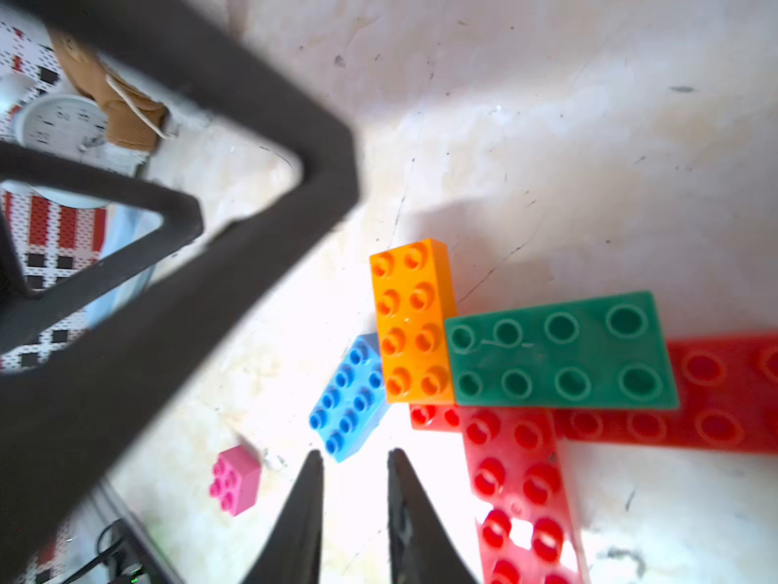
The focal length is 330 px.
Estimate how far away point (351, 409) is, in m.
0.18
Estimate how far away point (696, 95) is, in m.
0.12
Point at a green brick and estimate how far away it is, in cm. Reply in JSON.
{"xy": [582, 354], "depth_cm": 10.1}
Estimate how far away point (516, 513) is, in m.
0.11
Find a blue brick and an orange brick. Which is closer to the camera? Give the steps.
Blue brick: at (352, 406), depth ≈ 17.4 cm
Orange brick: at (410, 272), depth ≈ 13.9 cm
Depths: 13.9 < 17.4
Closer: orange brick
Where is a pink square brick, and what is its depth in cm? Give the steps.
Position in the image: (235, 471)
Endpoints: (214, 477), (259, 484)
Apparent span = √((259 - 214)² + (484 - 477)²) = 46 px
Real span ≈ 3.5 cm
Depth = focal length × real span / apparent span = 330 × 3.5 / 46 = 25.1 cm
